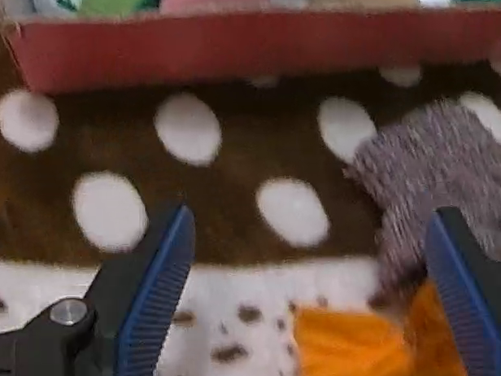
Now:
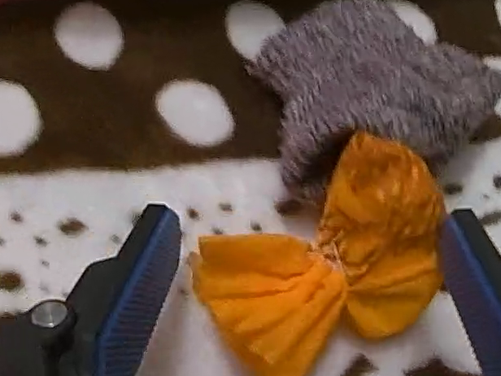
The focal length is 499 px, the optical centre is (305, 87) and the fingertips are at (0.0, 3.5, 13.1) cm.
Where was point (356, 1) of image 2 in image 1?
[444, 109]
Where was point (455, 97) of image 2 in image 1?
out of view
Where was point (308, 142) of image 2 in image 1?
[408, 254]
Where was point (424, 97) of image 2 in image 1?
out of view
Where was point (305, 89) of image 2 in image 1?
[400, 199]
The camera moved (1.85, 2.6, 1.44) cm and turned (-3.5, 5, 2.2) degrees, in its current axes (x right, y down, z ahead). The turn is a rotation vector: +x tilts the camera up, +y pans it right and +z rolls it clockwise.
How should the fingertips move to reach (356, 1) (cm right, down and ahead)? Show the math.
Match in image 1: (444, 109)
Lens distortion: small
With the camera's turn undone = (444, 109) rotated by (3.5, -5, -2.2) degrees = (398, 74)
Parallax in y = 74 - 1 = 73 px
Pixels from centre = 74 - 87 = -13 px
Depth = (focal length * move down - pixels from centre * move ahead) / parallax = (499 * 2.6 - (-13) * 1.44) / 73 = (1297.4 - (-18.72)) / 73 = 1316.12 / 73 = 18.0 cm
Right of the camera = (x - centre x) * depth / focal length = (356 - 305) * 18.0 / 499 = 1.8 cm
Down from the camera = (y - centre y) * depth / focal length = (1 - 87) * 18.0 / 499 = -3.1 cm
From the fingertips = (right, down, depth) - fingertips = (1.8, -3.1, 18.0) - (0.0, 3.5, 13.1) = (1.8, -6.6, 4.9) cm
If I closed now, would that point be between the fingertips? no
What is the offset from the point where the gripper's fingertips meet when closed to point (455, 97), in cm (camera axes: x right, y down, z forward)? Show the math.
Match in image 1: out of view, so can't triangulate
Depth by eye: about 14.7 cm
Right of the camera = (x - centre x) * depth / focal length = (455 - 305) * 14.7 / 499 = 4.4 cm
Down from the camera = (y - centre y) * depth / focal length = (97 - 87) * 14.7 / 499 = 0.3 cm
From the fingertips = (right, down, depth) - fingertips = (4.4, 0.3, 14.7) - (0.0, 3.5, 13.1) = (4.4, -3.2, 1.6) cm
If I closed now, would that point be between the fingertips? no
